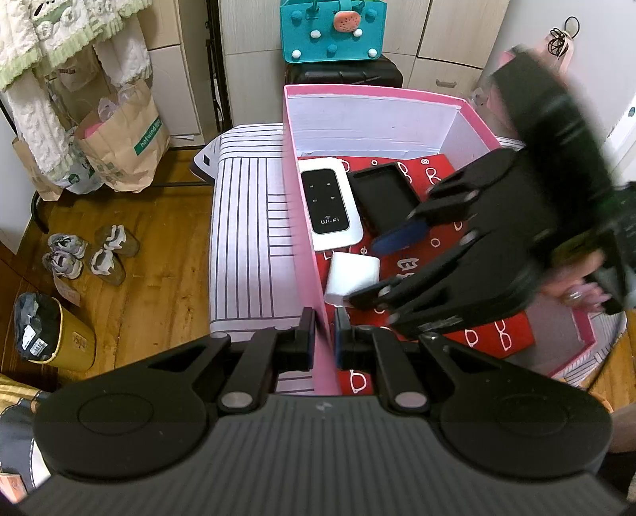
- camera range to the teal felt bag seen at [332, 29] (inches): 26
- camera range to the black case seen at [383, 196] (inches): 12
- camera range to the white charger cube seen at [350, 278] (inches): 10
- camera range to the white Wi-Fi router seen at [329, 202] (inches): 11
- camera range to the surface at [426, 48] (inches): 36
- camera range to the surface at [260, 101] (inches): 40
